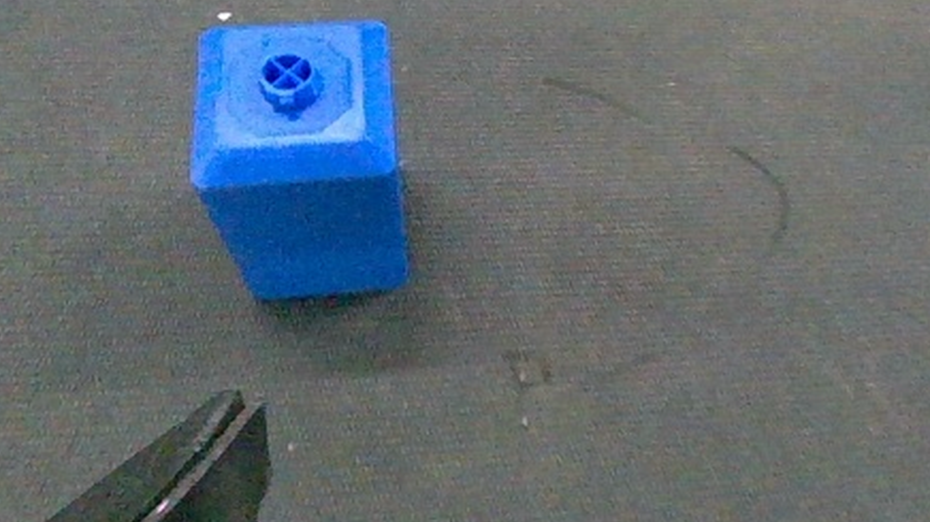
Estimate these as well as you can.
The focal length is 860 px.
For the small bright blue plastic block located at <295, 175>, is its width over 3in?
no
